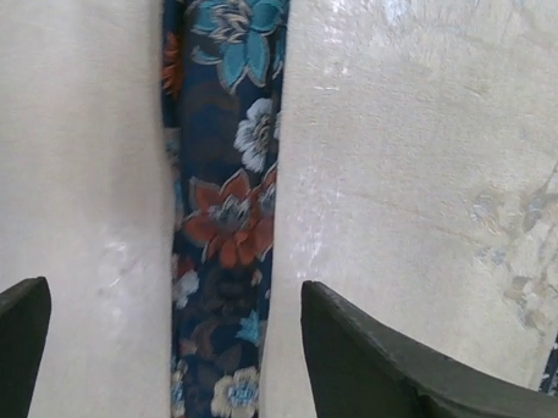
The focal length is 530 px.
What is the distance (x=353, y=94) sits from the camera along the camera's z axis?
0.20m

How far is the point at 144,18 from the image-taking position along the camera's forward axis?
6.74 inches

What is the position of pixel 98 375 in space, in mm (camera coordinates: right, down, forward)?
(-75, 69, 210)

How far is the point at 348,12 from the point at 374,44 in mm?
15

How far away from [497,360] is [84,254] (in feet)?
0.62

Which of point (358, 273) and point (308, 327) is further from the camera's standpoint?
point (358, 273)

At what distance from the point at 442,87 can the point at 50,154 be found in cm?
14.6

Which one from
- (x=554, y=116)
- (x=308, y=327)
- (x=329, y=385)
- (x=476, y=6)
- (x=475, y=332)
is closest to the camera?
(x=329, y=385)

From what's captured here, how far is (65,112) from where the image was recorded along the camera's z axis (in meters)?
0.17

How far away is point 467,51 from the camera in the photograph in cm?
20.4

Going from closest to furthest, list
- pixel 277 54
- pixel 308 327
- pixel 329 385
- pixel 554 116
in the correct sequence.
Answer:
pixel 329 385 < pixel 308 327 < pixel 277 54 < pixel 554 116

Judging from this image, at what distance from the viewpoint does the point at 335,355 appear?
0.379ft

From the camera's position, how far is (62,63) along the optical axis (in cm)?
16.9

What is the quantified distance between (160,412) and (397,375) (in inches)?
6.56

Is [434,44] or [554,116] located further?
[554,116]

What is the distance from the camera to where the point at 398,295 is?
23.2 centimetres

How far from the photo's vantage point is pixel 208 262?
18.6cm

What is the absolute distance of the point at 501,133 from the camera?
0.718 ft

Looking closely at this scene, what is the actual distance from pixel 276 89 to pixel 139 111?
0.158 feet

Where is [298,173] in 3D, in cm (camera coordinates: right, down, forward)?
(0.6, -1.3, 20.3)

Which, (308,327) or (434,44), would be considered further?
(434,44)

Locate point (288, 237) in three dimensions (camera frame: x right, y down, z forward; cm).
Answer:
(0.3, 1.1, 21.1)

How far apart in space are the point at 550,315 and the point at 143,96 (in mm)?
203
